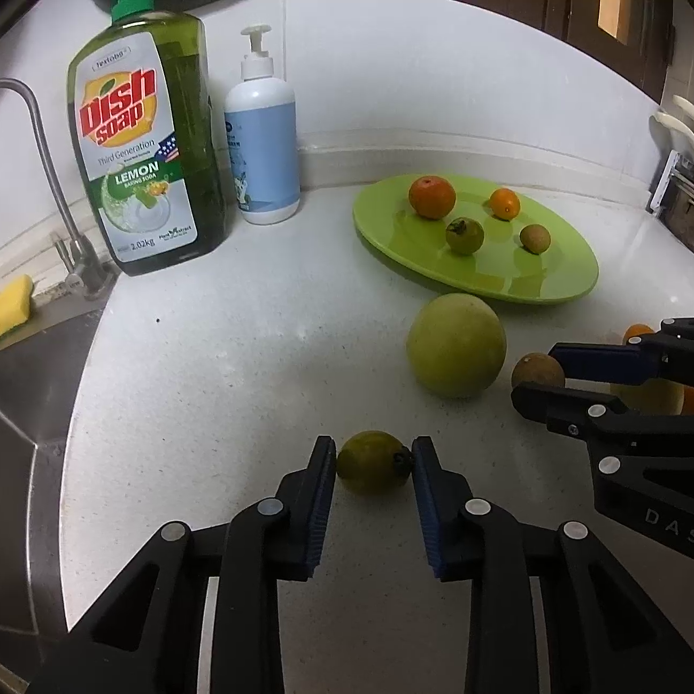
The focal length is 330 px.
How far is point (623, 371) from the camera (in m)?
0.12
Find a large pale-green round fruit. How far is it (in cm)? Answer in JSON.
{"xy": [454, 346], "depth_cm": 13.7}
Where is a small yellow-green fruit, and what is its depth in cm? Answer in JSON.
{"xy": [369, 462], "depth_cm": 10.5}
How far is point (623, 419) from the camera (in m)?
0.08
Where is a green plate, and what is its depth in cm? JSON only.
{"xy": [564, 282], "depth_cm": 21.3}
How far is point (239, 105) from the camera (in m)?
0.18
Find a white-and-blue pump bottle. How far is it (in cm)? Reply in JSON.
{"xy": [261, 155], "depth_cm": 21.5}
